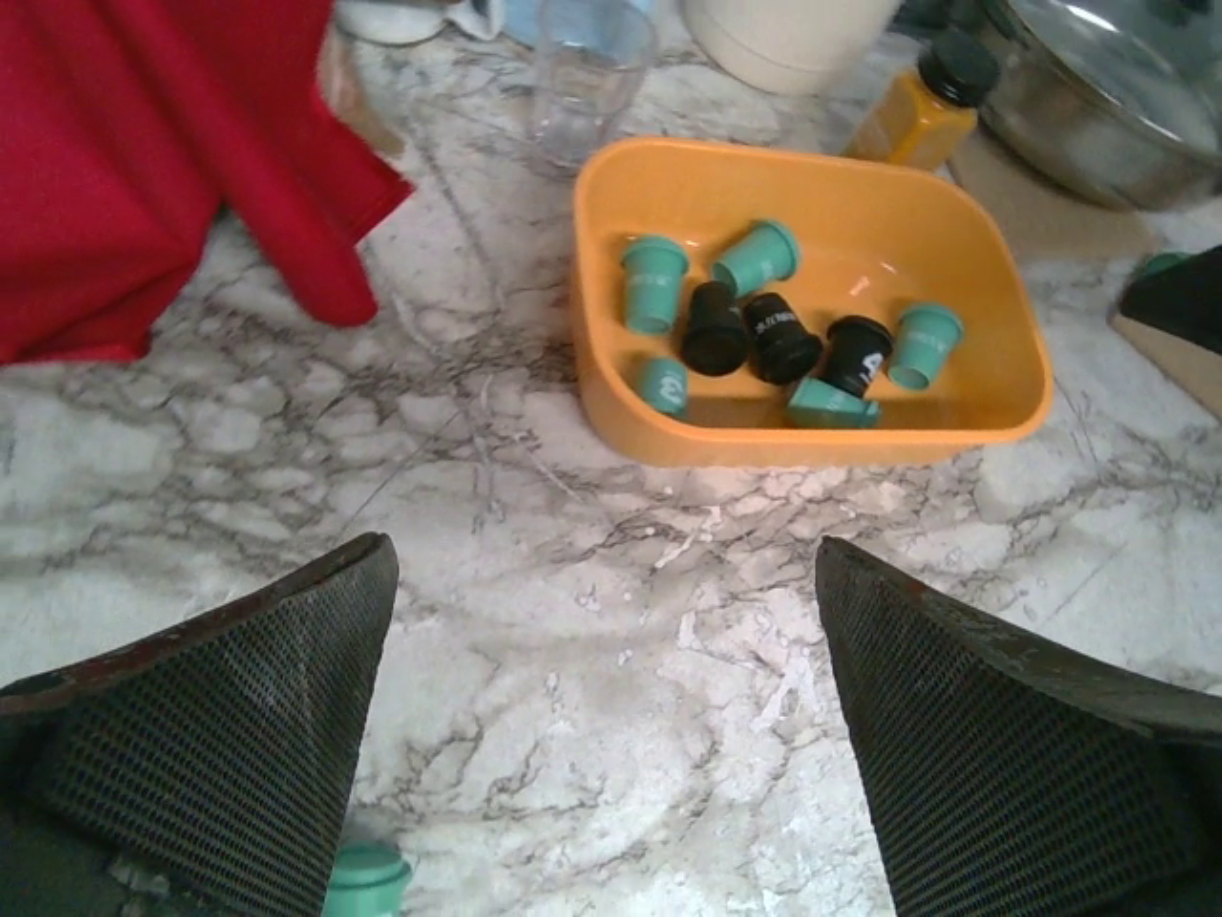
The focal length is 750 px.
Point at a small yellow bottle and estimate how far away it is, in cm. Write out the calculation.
Position in the image: (913, 128)
Endpoints: (891, 83), (963, 137)
Span in the image = √((963 - 891)² + (137 - 83)²) = 90 px
True span ≈ 5.0 cm
Distance from the camera = focal length · true span / span in the image = 750 · 5.0 / 90 = 41.7 cm
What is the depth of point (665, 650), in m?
0.337
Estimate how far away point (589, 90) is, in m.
0.378
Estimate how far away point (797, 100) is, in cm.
50.8
